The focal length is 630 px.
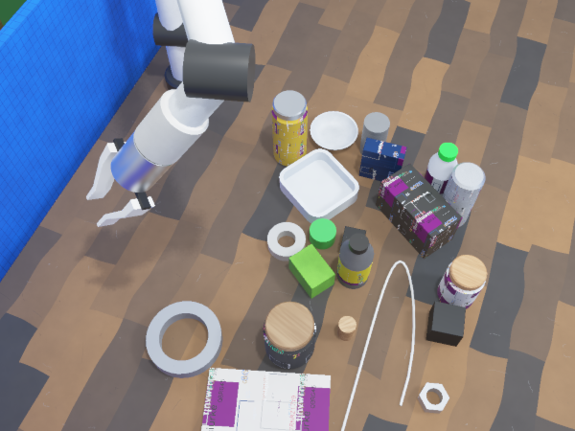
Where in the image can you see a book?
[265,417]

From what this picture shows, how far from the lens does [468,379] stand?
96.6 cm

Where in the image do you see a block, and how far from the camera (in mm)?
(446, 324), 959 mm

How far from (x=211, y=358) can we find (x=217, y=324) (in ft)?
0.179

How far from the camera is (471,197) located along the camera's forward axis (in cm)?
100.3

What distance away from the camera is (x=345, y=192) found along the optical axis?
1.129 metres

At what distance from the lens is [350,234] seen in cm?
104.9

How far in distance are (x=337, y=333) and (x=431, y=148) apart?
1.341 feet

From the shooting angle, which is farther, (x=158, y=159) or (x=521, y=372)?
(x=521, y=372)

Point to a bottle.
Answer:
(355, 261)

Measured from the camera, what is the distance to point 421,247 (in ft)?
3.447

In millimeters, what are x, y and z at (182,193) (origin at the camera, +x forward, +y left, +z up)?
(1133, 188, 39)

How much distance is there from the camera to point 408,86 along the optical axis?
1.253 metres

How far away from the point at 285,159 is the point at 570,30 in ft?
2.316

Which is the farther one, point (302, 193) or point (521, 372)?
point (302, 193)

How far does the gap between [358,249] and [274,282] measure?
17.6cm

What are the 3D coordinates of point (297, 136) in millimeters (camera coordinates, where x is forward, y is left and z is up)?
(1078, -17, 136)

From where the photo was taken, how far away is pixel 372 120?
1.106m

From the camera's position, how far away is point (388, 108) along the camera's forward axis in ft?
4.020
